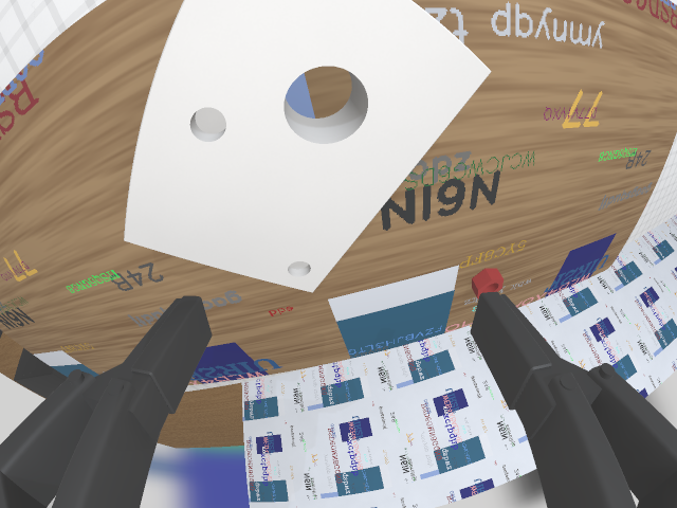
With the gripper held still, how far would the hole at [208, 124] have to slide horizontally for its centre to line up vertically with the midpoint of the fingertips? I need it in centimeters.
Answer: 6
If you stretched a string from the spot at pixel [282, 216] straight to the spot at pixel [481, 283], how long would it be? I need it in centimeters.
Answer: 14
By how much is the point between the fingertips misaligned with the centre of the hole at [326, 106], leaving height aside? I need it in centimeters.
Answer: 6
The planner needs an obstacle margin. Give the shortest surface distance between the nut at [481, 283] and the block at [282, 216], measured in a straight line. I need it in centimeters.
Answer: 11
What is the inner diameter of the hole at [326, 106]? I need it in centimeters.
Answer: 2
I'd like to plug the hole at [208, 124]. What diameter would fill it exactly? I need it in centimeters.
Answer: 1
